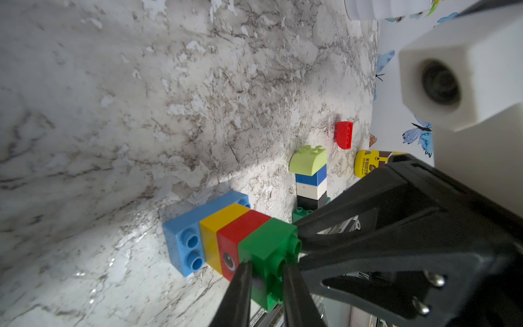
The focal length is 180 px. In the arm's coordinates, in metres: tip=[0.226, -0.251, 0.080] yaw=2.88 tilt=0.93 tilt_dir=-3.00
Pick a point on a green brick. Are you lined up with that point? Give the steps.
Green brick: pixel (271, 247)
Spot straight below the gripper: (233, 252)
Error right in the picture ≈ 0.003 m
Error up in the picture ≈ 0.012 m
Picture right, in the arm's axes = (cos(yaw), sin(yaw)) = (cos(2.88), sin(2.88)) = (-0.966, 0.259)
Picture up, in the arm's axes = (-sin(yaw), cos(yaw)) = (-0.259, -0.966)
Move = error right * picture right + error up * picture up = 0.003 * (-0.966, 0.259) + 0.012 * (-0.259, -0.966) = (-0.006, -0.011) m
New position = tip + move = (0.226, -0.251) + (-0.006, -0.011) = (0.220, -0.262) m
Distance to move = sqrt((-0.006)^2 + (-0.011)^2) = 0.013 m
Lined up (within 0.02 m)? 0.013 < 0.02, so yes
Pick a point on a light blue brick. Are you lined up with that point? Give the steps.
Light blue brick: pixel (182, 227)
Spot straight below the gripper: (233, 252)
Error right in the picture ≈ -0.015 m
Error up in the picture ≈ 0.011 m
Picture right, in the arm's axes = (cos(yaw), sin(yaw)) = (cos(2.88), sin(2.88)) = (-0.966, 0.259)
Picture up, in the arm's axes = (-sin(yaw), cos(yaw)) = (-0.259, -0.966)
Move = error right * picture right + error up * picture up = -0.015 * (-0.966, 0.259) + 0.011 * (-0.259, -0.966) = (0.012, -0.015) m
New position = tip + move = (0.226, -0.251) + (0.012, -0.015) = (0.238, -0.266) m
Distance to move = sqrt(0.012^2 + (-0.015)^2) = 0.019 m
Lined up (within 0.02 m)? 0.019 < 0.02, so yes
